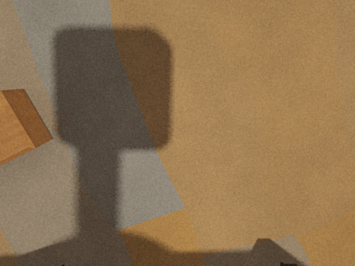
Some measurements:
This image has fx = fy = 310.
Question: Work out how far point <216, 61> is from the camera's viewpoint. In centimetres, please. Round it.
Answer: 12 centimetres

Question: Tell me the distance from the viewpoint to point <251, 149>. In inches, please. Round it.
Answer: 5 inches

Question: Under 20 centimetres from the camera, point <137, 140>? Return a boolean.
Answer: True

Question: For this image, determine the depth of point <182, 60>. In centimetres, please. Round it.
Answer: 12 centimetres

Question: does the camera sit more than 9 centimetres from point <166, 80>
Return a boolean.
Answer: True

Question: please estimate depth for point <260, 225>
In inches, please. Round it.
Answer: 5 inches

